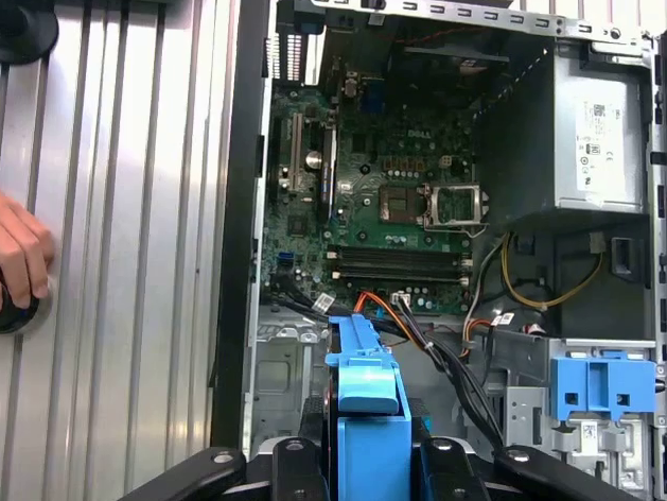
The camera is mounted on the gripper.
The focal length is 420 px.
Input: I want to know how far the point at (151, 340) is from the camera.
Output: Approx. 44.5 centimeters.
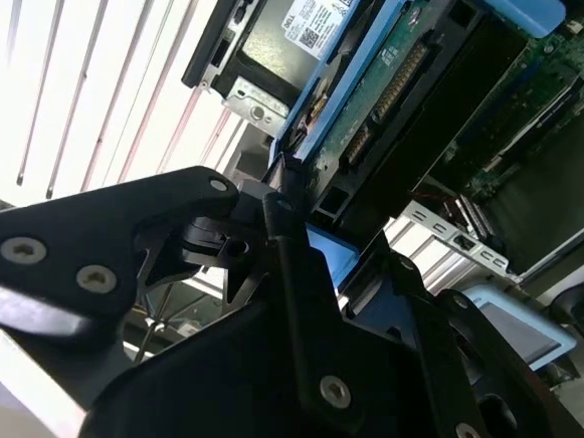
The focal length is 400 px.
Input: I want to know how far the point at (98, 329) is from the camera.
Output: Approx. 6.4 centimeters.
